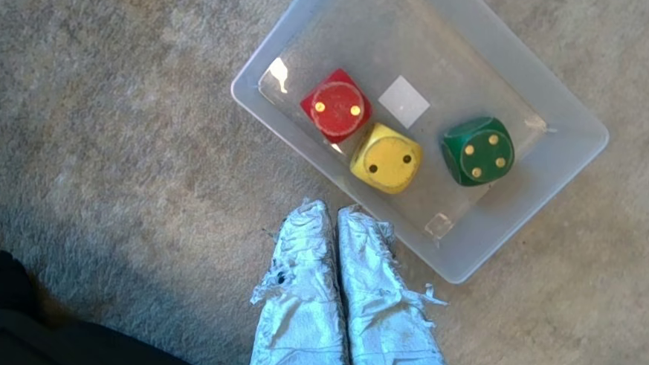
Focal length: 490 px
Input: If the arm must stay on the far side of the green die @ <476, 142> from the red die @ <337, 107>, which side of the green die @ <476, 142> should it be on, left or right?
A: left B: right
Output: B
Input: Tapping the green die @ <476, 142> on its right side as the camera sees it: will that move the green die @ <476, 142> away from the red die @ <337, 107>?
A: no B: yes
Output: A
